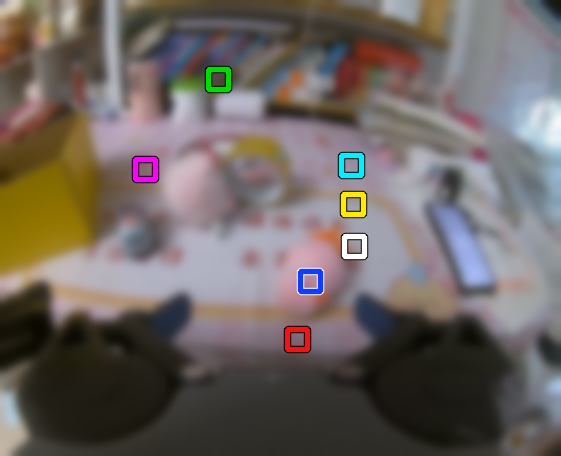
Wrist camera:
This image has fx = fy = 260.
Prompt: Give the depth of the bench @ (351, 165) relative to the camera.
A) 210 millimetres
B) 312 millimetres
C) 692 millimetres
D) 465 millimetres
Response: D

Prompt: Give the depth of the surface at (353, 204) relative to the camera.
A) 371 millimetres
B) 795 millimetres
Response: A

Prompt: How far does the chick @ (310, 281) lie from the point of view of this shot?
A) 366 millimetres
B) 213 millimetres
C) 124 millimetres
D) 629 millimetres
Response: B

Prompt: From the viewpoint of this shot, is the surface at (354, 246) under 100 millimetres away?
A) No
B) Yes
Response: A

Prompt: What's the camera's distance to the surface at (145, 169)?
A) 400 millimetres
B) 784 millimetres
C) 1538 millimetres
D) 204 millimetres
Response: A

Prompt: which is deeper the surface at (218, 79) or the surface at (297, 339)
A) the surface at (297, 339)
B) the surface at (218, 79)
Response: B

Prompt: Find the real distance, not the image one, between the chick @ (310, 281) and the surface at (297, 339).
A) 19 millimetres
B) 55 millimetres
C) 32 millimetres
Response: B

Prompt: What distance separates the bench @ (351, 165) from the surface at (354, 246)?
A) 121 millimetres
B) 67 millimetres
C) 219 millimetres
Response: C

